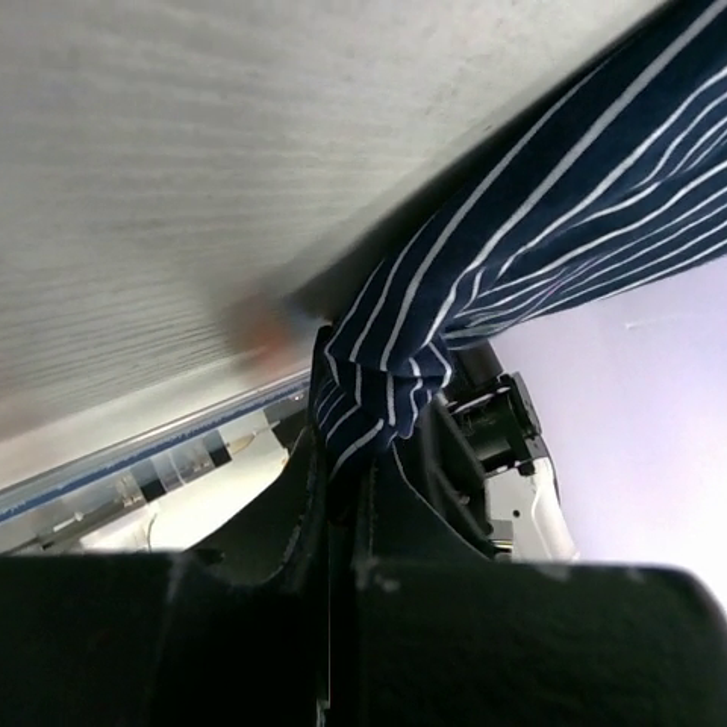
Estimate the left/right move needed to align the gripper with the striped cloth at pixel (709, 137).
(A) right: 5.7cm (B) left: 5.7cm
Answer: A
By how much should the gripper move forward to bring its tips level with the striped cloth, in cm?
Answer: 0.6cm
